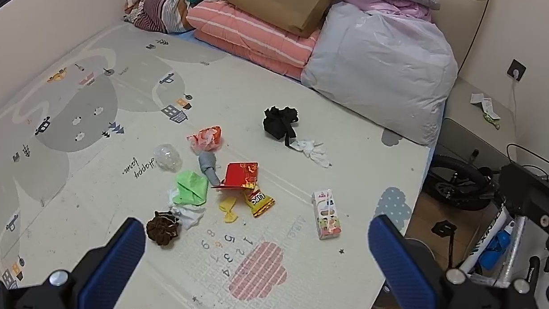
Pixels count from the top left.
What 3D move in camera directions (left/right, up/down, forward/back) takes the green paper near x=192, y=186 to the position of the red gift card near x=242, y=174? Report lengths in metres.
Answer:
0.134 meters to the right, 0.033 meters up, 0.021 meters forward
Considering the gripper fingers open to 0.1 meters, is the green paper near x=192, y=186 too wide to fit between them? True or false?
Answer:
False
